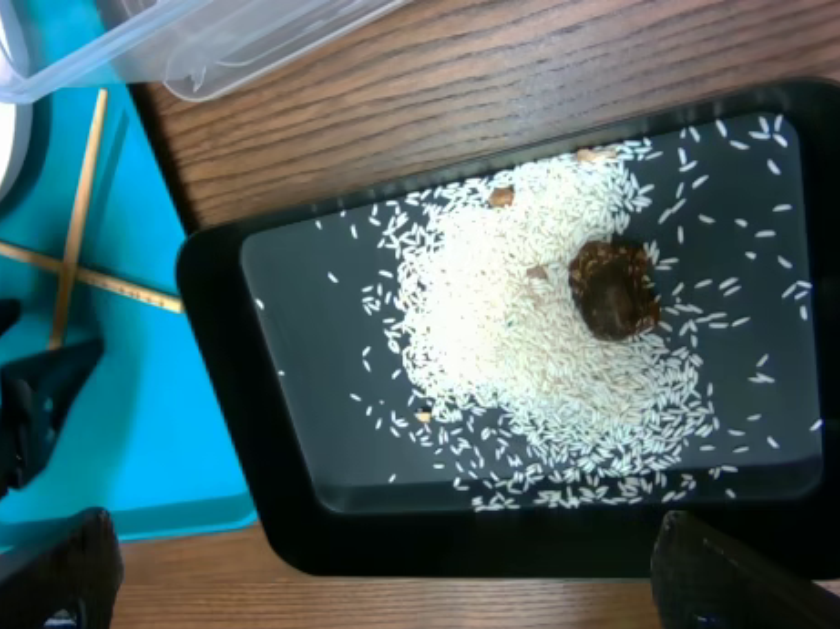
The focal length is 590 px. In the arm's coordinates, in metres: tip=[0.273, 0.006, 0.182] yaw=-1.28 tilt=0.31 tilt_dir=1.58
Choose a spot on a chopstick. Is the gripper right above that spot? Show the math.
Chopstick: pixel (66, 283)
Going straight down, the gripper lands at: (507, 268)
Error right in the picture ≈ -0.253 m
Error up in the picture ≈ -0.029 m
Picture right, in the arm's axes = (cos(yaw), sin(yaw)) = (cos(-1.28), sin(-1.28)) = (0.287, -0.958)
Picture up, in the arm's axes = (-sin(yaw), cos(yaw)) = (0.958, 0.287)
Move = error right · picture right + error up · picture up = -0.253 · (0.287, -0.958) + (-0.029) · (0.958, 0.287) = (-0.100, 0.234) m
New position = tip + move = (0.273, 0.006) + (-0.100, 0.234) = (0.173, 0.240) m
Distance to move = √((-0.100)² + 0.234²) = 0.254 m
Lined up (within 0.02 m)? 0.254 ≥ 0.02, so no
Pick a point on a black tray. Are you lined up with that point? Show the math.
Black tray: pixel (822, 527)
Going straight down, the gripper lands at: (507, 268)
Error right in the picture ≈ 0.137 m
Error up in the picture ≈ -0.094 m
Picture right, in the arm's axes = (cos(yaw), sin(yaw)) = (cos(-1.28), sin(-1.28)) = (0.287, -0.958)
Picture up, in the arm's axes = (-sin(yaw), cos(yaw)) = (0.958, 0.287)
Move = error right · picture right + error up · picture up = 0.137 · (0.287, -0.958) + (-0.094) · (0.958, 0.287) = (-0.051, -0.158) m
New position = tip + move = (0.273, 0.006) + (-0.051, -0.158) = (0.222, -0.152) m
Distance to move = √((-0.051)² + (-0.158)²) = 0.166 m
Lined up (within 0.02 m)? 0.166 ≥ 0.02, so no
